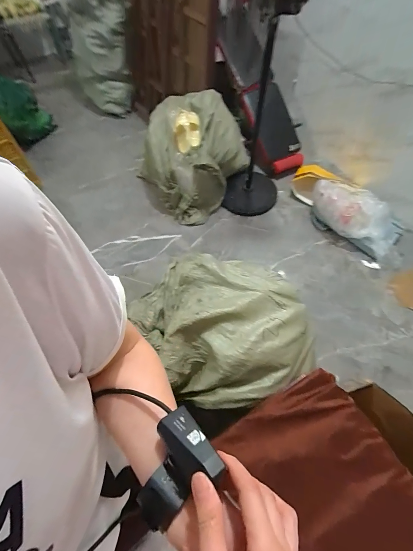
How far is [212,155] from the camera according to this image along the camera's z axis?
154.6 centimetres

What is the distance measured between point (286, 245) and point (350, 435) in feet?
4.147

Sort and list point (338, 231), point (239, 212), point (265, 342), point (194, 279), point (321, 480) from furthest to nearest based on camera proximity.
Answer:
point (239, 212), point (338, 231), point (194, 279), point (265, 342), point (321, 480)

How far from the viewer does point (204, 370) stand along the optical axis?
2.909ft

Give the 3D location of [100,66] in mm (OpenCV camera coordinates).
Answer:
(-891, -1760, 2202)

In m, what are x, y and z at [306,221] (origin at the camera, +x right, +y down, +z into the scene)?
(0.632, -0.344, 1.657)

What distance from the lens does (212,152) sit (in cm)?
155.2

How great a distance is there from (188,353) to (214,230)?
102.2cm

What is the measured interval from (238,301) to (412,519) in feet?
1.934

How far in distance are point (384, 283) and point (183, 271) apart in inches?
48.32

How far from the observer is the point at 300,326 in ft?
2.805

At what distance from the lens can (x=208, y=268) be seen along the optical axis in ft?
3.066

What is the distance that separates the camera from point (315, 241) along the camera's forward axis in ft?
5.371

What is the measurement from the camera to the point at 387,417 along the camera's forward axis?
0.822 m

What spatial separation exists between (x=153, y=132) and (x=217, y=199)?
0.570m

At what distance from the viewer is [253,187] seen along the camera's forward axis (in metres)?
1.808

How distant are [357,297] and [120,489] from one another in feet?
5.237

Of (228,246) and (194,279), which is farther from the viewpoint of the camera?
(228,246)

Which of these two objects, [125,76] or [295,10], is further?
[125,76]

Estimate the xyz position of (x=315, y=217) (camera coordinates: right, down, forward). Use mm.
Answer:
(673, -356, 1620)

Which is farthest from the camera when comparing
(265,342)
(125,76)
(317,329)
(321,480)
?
(125,76)

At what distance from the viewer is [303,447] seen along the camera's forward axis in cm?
45.3

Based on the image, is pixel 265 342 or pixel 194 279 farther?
pixel 194 279
